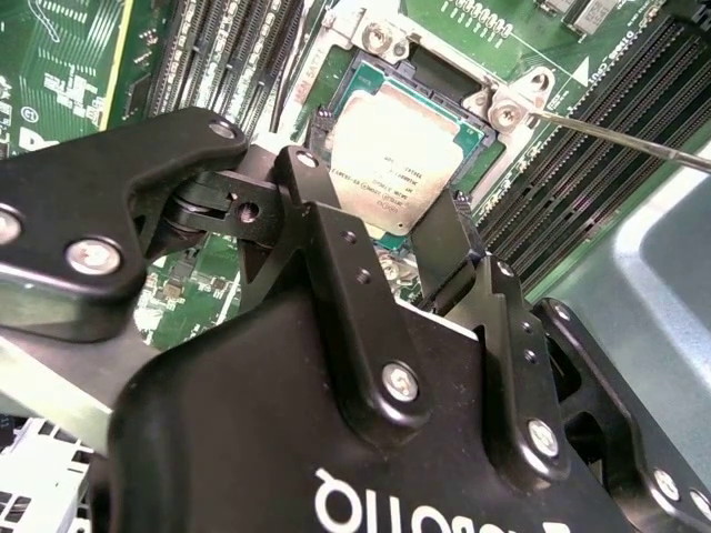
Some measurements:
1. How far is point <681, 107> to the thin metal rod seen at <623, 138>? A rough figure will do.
5 cm
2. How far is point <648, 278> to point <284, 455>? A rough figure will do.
15 cm
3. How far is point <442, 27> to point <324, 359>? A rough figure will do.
10 cm
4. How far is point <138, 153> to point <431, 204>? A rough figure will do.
10 cm
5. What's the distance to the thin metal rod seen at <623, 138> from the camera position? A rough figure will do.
10 cm
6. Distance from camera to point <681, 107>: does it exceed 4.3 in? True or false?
True
